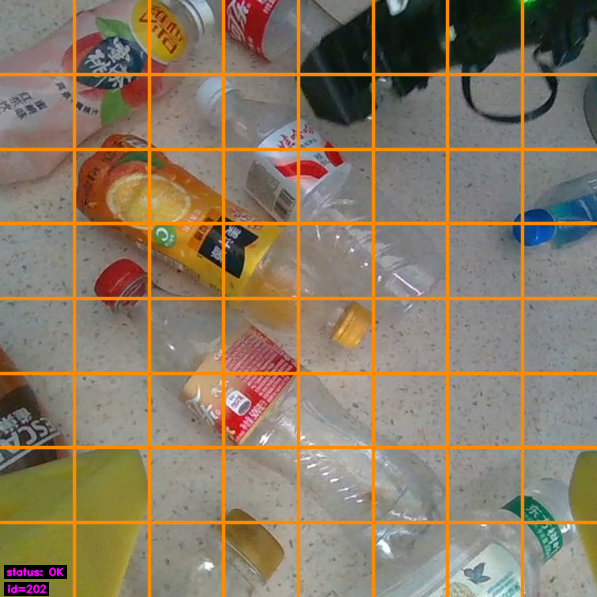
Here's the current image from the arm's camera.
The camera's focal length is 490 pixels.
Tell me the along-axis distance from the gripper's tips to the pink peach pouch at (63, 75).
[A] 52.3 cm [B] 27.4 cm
B
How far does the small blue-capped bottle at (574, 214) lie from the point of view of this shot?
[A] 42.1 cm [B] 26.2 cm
A
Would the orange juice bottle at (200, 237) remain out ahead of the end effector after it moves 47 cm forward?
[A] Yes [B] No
B
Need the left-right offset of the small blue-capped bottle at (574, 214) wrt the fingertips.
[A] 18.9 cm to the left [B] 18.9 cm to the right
B
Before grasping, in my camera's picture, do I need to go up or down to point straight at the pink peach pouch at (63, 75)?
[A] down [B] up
B
